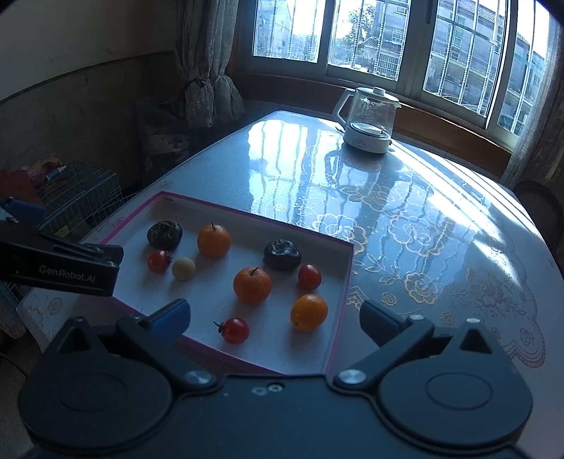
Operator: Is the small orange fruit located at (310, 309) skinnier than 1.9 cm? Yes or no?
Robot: No
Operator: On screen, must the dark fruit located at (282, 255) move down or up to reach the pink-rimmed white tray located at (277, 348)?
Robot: Down
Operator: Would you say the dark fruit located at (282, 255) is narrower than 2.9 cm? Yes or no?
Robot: No
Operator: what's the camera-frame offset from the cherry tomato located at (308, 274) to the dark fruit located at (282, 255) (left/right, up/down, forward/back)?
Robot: Left: 2.8 cm, up: 2.1 cm and forward: 1.4 cm
